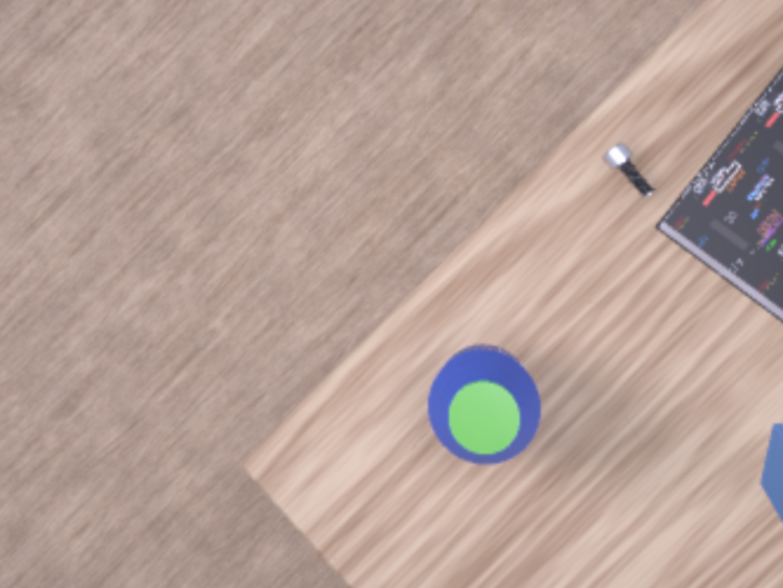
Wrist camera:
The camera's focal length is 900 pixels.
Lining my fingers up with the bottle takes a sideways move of 5.5 cm right.
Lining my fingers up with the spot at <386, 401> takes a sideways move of 2.1 cm right.
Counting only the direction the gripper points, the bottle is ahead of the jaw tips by 22.9 cm.
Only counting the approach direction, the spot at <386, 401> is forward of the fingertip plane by 35.5 cm.
